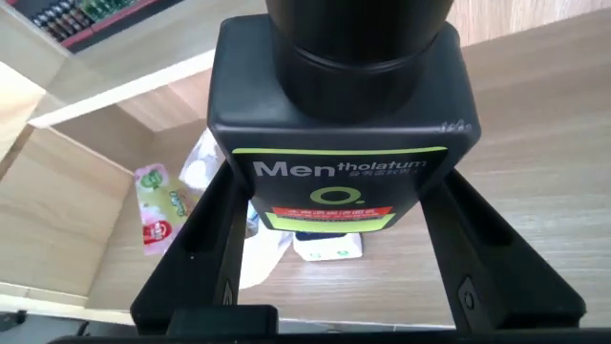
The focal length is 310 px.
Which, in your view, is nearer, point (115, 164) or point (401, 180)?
point (401, 180)

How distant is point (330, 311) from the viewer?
43.3 cm

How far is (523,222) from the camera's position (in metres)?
0.392

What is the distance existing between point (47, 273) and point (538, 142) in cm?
91.2

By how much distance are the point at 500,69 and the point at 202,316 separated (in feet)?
1.833

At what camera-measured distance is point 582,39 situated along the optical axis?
1.461ft

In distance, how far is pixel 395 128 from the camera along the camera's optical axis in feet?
0.231

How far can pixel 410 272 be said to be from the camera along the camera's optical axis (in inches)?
16.24

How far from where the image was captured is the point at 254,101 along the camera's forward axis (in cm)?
7.3

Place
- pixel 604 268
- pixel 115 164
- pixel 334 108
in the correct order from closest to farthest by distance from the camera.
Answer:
pixel 334 108, pixel 604 268, pixel 115 164

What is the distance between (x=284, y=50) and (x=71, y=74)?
0.668 meters

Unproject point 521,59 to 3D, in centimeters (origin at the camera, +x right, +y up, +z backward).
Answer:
(33.4, 17.0, -46.9)

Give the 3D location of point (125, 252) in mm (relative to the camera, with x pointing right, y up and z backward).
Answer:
(-376, -174, -657)

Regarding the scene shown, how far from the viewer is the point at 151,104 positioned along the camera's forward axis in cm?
74.1

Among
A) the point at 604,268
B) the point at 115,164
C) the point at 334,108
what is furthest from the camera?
the point at 115,164

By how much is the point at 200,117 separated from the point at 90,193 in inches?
12.45

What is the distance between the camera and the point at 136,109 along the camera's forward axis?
0.763 m

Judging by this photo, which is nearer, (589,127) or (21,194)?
(589,127)

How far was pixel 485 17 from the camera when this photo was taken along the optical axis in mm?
472

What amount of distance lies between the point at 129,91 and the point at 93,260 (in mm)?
452

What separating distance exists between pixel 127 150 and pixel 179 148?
18.2cm

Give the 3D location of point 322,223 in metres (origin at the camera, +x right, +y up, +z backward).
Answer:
(0.008, -0.022, -0.133)

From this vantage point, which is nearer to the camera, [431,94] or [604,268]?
[431,94]
